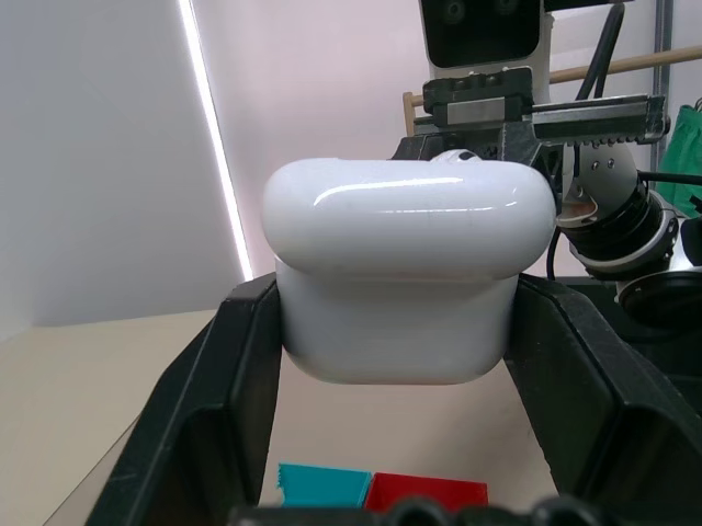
Of the two, pixel <493, 93> and pixel <229, 387>, which one is farther back?
1: pixel <229, 387>
2: pixel <493, 93>
2: pixel <493, 93>
Is pixel <644, 368> nearer to the point the photo was taken from than pixel <295, 327>?
1: No
2: Yes
2: Yes
Say which is nearer to the lens: pixel <445, 283> or pixel <690, 425>.
1: pixel <445, 283>
2: pixel <690, 425>
2: pixel <690, 425>
i need the depth for pixel <331, 310>
1: 1.4 inches
2: 5.5 inches
3: 2.2 inches
4: 3.4 inches
4: 3.4 inches
If you stretched a string from pixel <644, 368> straight to pixel <690, 425>, how long would it be (inches)?
0.3 inches
